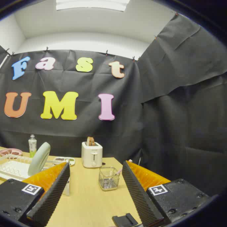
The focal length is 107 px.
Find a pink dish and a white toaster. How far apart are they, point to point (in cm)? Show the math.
Pink dish: at (11, 151), depth: about 64.2 cm
White toaster: at (91, 154), depth: about 63.2 cm
Offset in the image plane: about 71.0 cm
Depth offset = 64.2 - 63.2 = 1.0 cm
Total distance = sqrt(offset in the image plane^2 + depth offset^2) = sqrt(71.0^2 + 1.0^2) = 71.0 cm
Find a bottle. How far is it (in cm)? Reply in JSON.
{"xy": [32, 146], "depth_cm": 63.5}
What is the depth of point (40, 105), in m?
0.911
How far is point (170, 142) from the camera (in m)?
0.658
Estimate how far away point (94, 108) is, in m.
1.034
